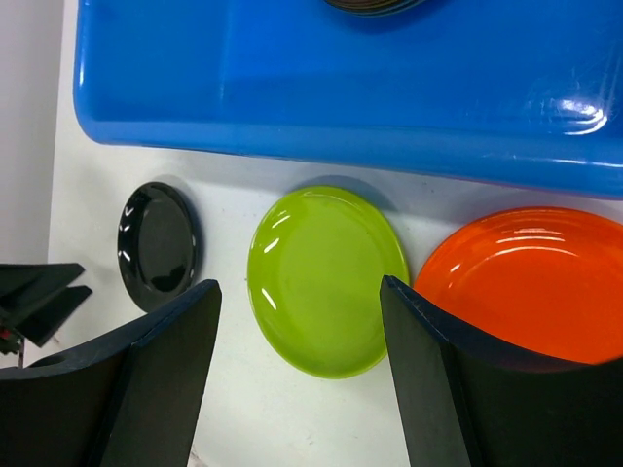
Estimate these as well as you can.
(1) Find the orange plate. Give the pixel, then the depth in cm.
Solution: <531, 282>, 23 cm
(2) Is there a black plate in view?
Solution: Yes.
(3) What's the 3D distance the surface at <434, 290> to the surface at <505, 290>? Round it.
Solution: 4 cm.
